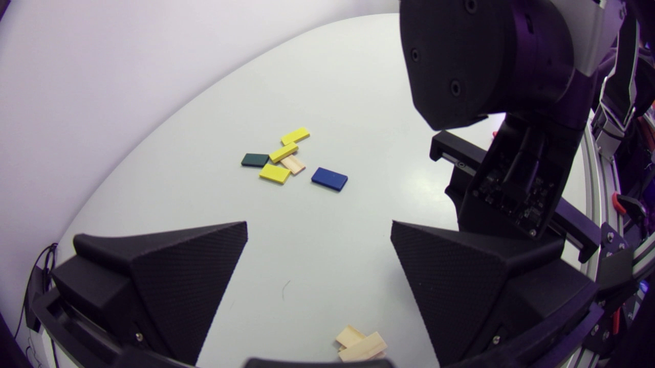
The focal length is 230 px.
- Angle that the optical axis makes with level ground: 53°
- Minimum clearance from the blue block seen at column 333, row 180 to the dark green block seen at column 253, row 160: 7.9 cm
